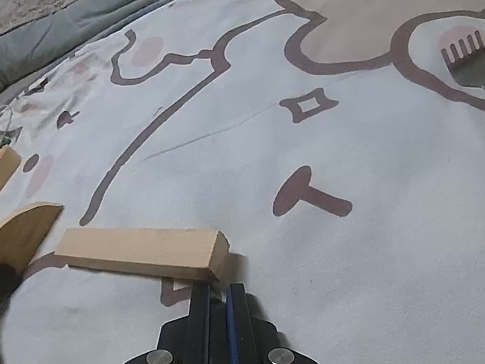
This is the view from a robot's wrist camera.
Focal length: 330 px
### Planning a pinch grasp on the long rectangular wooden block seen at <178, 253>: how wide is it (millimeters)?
~20 millimeters.

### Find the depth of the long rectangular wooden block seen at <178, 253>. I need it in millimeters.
~127 millimeters.

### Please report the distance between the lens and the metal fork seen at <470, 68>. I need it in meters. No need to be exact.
~0.12 meters.

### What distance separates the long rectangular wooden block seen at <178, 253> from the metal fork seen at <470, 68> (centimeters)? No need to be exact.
~17 centimeters.

